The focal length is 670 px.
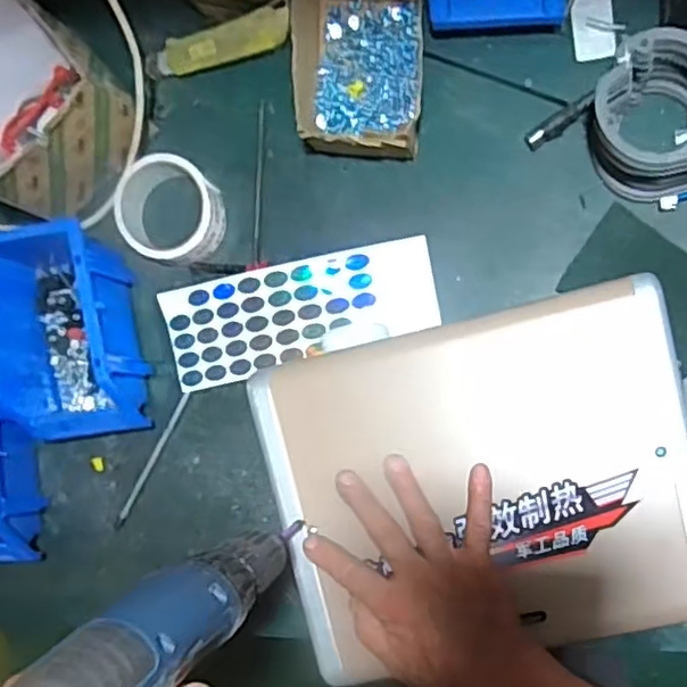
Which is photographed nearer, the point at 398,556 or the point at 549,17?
the point at 398,556

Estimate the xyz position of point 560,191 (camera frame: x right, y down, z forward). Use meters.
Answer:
(0.200, -0.134, 0.624)

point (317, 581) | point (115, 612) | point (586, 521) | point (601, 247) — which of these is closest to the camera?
point (115, 612)

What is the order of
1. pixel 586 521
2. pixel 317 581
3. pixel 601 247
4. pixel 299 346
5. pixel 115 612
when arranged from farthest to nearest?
pixel 299 346 > pixel 601 247 > pixel 317 581 > pixel 586 521 > pixel 115 612

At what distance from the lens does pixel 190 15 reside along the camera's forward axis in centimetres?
76.6

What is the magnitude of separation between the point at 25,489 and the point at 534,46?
64.0 centimetres

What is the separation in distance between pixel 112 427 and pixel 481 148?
43.3cm

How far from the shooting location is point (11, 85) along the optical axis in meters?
0.758

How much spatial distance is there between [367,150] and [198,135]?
0.594 ft

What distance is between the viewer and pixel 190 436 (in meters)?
0.716

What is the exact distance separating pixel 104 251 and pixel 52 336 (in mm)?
101

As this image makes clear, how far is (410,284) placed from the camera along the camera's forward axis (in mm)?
649

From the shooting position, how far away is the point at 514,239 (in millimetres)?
630

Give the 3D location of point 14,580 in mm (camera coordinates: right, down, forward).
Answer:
(-361, 275, 809)

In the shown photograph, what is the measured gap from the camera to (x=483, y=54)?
2.175ft

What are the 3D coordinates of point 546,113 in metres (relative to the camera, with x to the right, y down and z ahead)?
(0.188, -0.200, 0.635)

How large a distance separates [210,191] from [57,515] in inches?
14.25

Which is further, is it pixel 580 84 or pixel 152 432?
pixel 152 432

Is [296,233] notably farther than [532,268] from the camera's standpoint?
Yes

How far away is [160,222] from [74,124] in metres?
0.114

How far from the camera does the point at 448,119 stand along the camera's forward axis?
0.667 meters

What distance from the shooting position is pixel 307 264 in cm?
68.7

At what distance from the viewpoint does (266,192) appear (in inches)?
28.09
